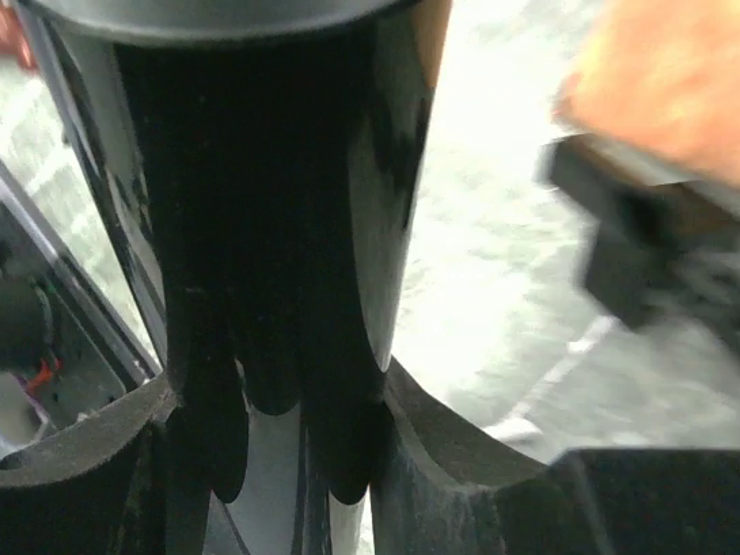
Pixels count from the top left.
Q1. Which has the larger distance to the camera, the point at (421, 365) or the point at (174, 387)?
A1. the point at (421, 365)

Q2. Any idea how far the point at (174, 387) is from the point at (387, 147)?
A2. approximately 0.055 meters

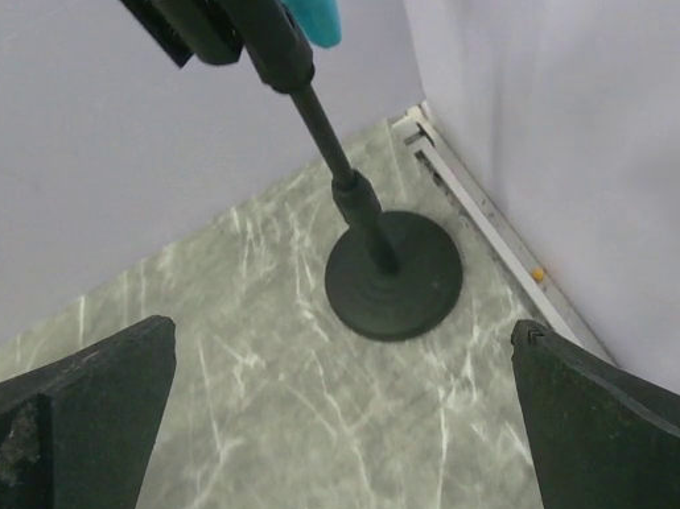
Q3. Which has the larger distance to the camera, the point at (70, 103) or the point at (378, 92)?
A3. the point at (378, 92)

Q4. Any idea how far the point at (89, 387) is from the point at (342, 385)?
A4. approximately 0.345 meters

